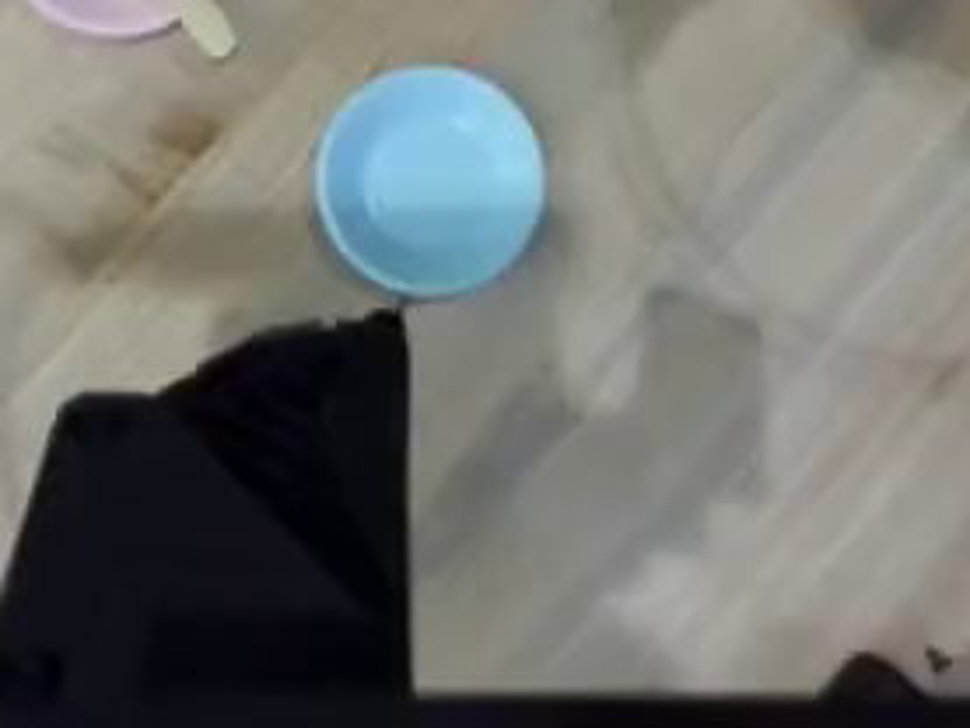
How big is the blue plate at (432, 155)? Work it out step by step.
True span ≈ 7.8 cm
Opposite edges: (316, 182), (544, 182)
Span in the image = 544 - 316 = 228 px
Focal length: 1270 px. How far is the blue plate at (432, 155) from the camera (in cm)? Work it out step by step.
Distance from the camera = focal length × true span / span in the image = 1270 × 7.8 / 228 = 43.4 cm
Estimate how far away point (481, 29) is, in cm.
45.3
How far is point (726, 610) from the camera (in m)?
0.445
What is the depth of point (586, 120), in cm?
45.4
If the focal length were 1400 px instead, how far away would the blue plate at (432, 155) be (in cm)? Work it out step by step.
Distance from the camera = focal length × true span / span in the image = 1400 × 7.8 / 228 = 47.9 cm
